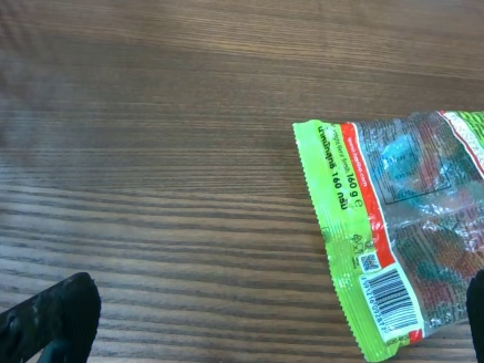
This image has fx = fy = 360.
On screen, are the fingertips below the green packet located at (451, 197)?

Yes.

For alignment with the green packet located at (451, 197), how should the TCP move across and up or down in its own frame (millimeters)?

Right by 98 mm, down by 38 mm.

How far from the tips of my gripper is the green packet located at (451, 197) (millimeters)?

152 mm.

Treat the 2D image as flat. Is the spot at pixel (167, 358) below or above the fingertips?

Below.

